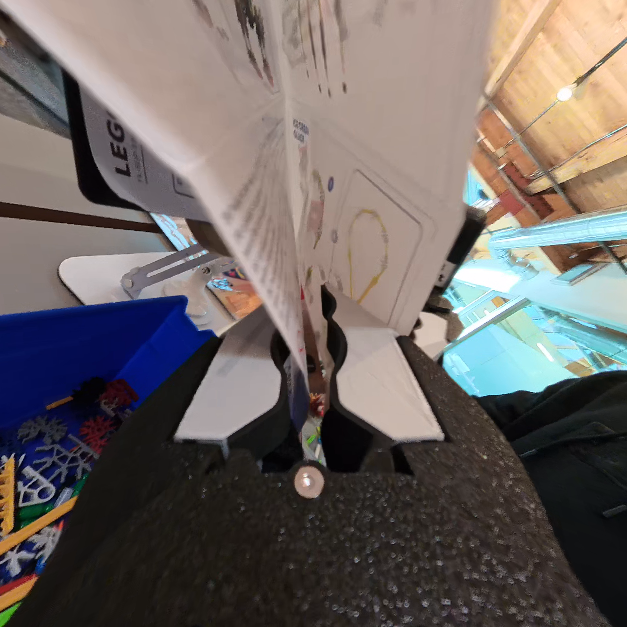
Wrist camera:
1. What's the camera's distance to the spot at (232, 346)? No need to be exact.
around 9 cm
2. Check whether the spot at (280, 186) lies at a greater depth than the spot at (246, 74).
yes
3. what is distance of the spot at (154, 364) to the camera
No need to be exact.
around 22 cm
